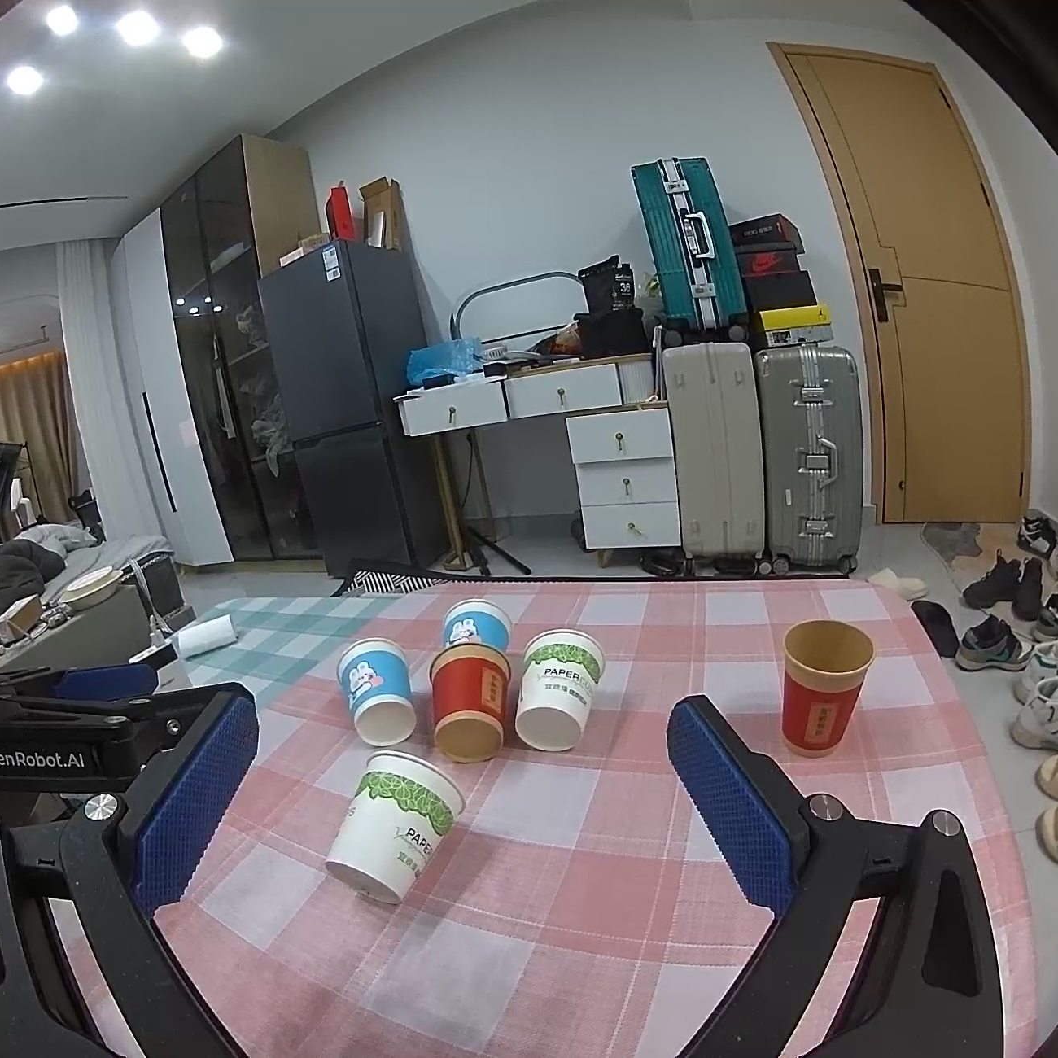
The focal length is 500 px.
To get the blue cup @ (373,681) over to the white-and-green cup @ (563,662), would it have to go right or left in the image? Right.
Is the red cup @ (469,674) too wide for a 10 centimetres grip? No.
Suppose the fingers open to 7 centimetres. Is the white-and-green cup @ (563,662) too wide to slip between them? No.
